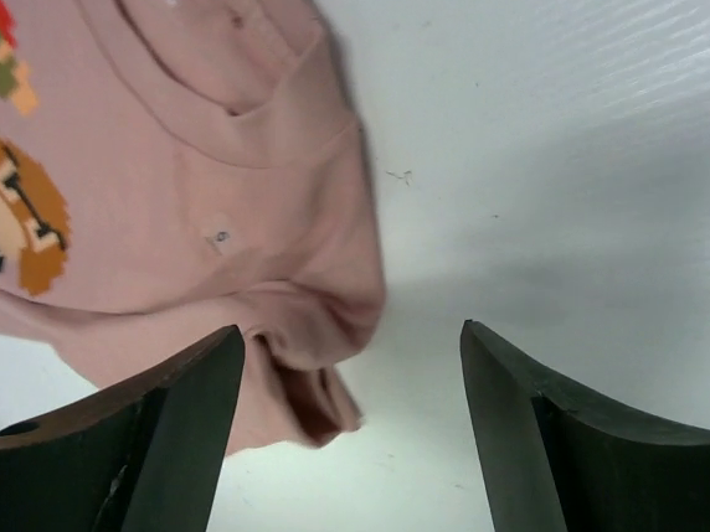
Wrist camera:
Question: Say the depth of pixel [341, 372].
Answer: 23.4 cm

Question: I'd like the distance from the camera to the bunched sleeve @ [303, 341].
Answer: 20.3 cm

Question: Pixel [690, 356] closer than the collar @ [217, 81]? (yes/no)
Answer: Yes

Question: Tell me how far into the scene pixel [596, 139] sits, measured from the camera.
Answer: 13.9 cm

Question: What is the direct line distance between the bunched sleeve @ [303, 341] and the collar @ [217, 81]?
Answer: 11.0 cm

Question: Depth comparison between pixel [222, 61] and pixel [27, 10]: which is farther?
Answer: Pixel [27, 10]

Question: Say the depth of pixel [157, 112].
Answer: 21.5 cm

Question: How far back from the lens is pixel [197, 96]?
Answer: 19.8 cm

